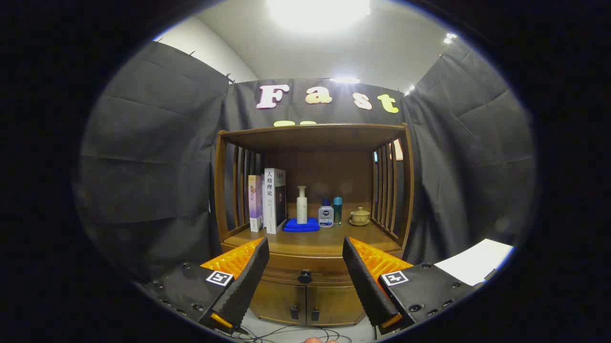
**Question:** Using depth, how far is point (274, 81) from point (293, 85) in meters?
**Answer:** 0.26

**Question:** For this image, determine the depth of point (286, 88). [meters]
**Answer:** 1.39

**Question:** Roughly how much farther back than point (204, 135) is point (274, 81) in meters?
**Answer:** 0.43

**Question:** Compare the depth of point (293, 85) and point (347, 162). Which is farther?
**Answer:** point (293, 85)

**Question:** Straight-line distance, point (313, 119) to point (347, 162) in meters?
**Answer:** 0.84

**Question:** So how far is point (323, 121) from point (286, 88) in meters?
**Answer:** 0.62

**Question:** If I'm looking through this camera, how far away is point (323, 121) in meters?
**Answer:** 1.34

